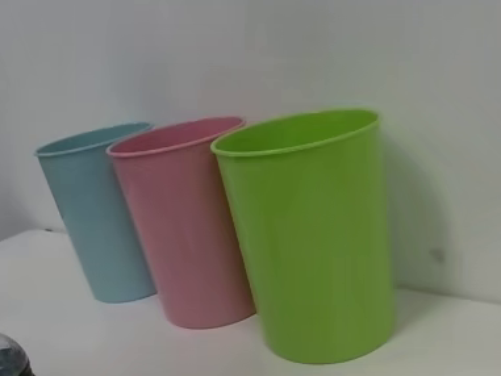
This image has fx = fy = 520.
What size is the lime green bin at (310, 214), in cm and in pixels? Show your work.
Actual size ≈ 26.1 cm
Edge pixels: (293, 116), (323, 362)
Size in the image = √((323 − 293)² + (362 − 116)²) = 248 px
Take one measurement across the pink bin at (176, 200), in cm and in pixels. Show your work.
Actual size ≈ 26.6 cm
Edge pixels: (173, 124), (212, 326)
Size in the image = √((212 − 173)² + (326 − 124)²) = 206 px
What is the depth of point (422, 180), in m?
0.550
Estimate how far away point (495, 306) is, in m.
0.554
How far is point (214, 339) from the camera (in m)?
0.598
